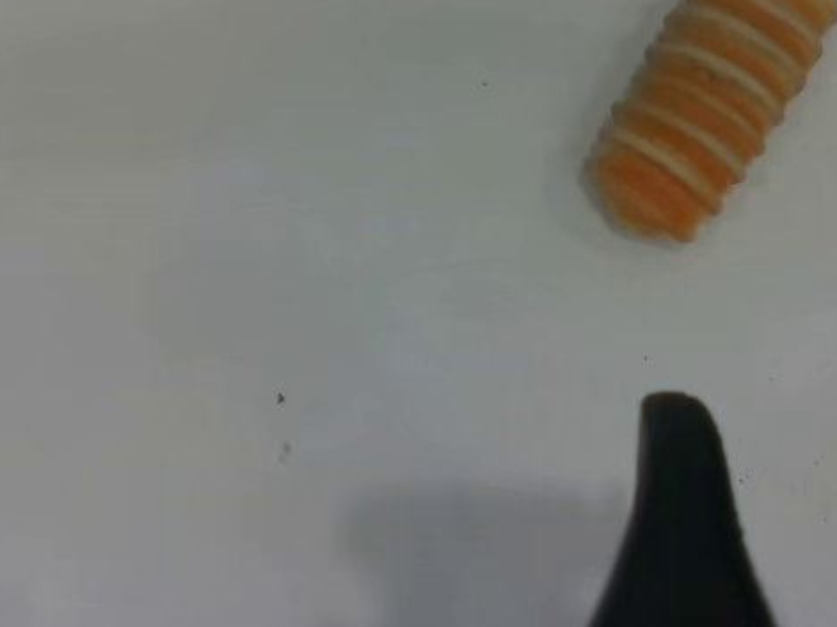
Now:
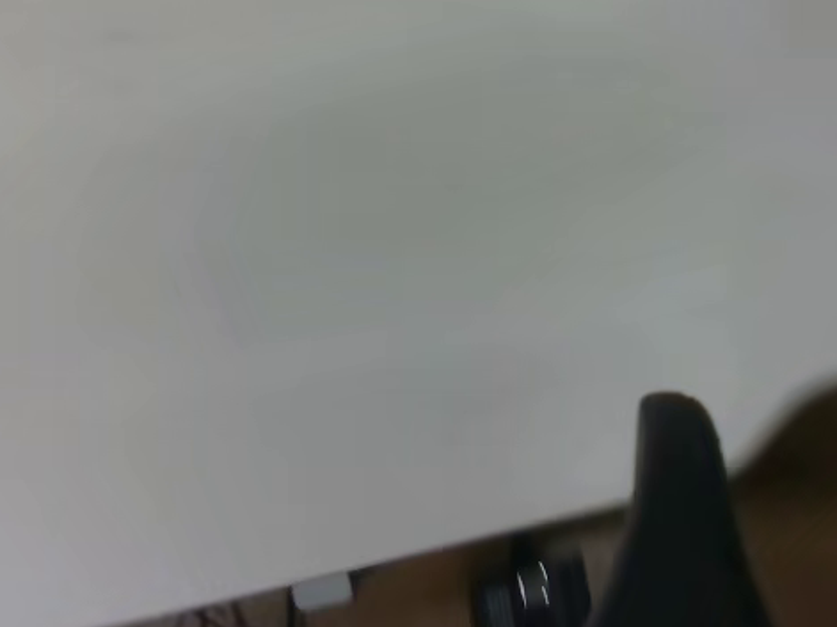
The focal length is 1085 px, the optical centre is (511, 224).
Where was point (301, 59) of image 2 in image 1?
[456, 443]
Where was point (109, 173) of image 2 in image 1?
[263, 552]
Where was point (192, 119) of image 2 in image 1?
[347, 501]
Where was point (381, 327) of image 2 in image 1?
out of view
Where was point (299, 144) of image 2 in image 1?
[448, 538]
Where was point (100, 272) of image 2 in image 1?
out of view
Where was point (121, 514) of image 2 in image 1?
out of view
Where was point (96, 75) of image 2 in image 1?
[258, 444]
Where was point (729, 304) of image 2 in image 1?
out of view
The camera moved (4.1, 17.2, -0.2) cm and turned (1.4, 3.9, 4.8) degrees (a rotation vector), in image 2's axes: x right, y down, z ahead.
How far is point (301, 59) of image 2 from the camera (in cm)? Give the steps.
Match in image 1: (456, 443)
Lens distortion: small
Without the rotation = (456, 443) rotated by (-1.4, -3.9, -4.8) degrees = (401, 479)
Shift in y = 479 - 59 = 420 px
Pixels from centre = 479 - 224 = 255 px
Depth = (focal length * move down - pixels from centre * move ahead) / shift = (1085 * 17.2 - 255 * (-0.2)) / 420 = (18662 - (-51)) / 420 = 18713 / 420 = 44.6 cm
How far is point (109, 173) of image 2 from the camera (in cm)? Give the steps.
Match in image 1: (263, 552)
Lens distortion: small
Without the rotation = (263, 552) rotated by (-1.4, -3.9, -4.8) degrees = (212, 610)
Shift in y = 610 - 173 = 437 px
Pixels from centre = 610 - 224 = 386 px
Depth = (focal length * move down - pixels from centre * move ahead) / shift = (1085 * 17.2 - 386 * (-0.2)) / 437 = (18662 - (-77.2)) / 437 = 18739.2 / 437 = 42.9 cm
